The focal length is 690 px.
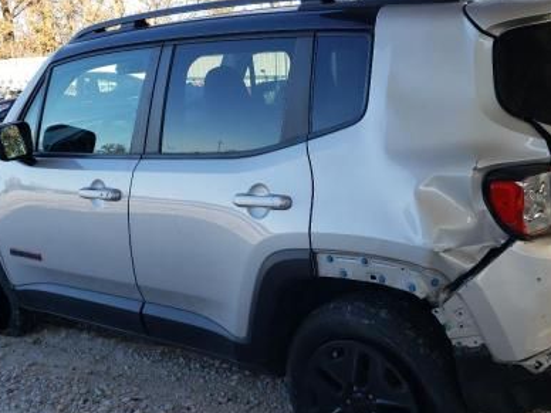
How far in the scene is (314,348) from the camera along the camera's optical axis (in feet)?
9.02

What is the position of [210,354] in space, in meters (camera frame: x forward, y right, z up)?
(3.18, -0.30, -0.68)

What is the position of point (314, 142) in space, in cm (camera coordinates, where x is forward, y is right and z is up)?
(262, 15, 24)

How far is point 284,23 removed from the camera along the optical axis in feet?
9.31

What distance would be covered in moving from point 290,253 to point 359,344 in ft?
1.44

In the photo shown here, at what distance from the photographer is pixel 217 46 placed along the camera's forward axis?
309 centimetres

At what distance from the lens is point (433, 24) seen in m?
2.39

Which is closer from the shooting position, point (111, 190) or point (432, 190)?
point (432, 190)

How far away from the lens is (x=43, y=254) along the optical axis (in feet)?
12.5

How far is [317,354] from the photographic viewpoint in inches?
108

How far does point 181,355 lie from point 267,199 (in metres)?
1.70

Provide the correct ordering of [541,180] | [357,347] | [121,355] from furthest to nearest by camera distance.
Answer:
[121,355] → [357,347] → [541,180]

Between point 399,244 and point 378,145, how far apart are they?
0.36 m

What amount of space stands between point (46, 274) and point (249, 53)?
5.93 ft

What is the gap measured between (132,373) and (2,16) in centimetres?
2756

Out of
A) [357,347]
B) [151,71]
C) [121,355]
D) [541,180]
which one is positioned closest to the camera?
[541,180]

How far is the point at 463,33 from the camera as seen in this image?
2320 millimetres

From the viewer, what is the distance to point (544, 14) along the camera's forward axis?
241 centimetres

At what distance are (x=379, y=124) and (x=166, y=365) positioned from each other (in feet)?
7.10

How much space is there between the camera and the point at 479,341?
2287 millimetres

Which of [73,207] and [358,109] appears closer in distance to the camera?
[358,109]

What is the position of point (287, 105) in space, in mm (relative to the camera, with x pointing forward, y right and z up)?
(2785, 51, 407)
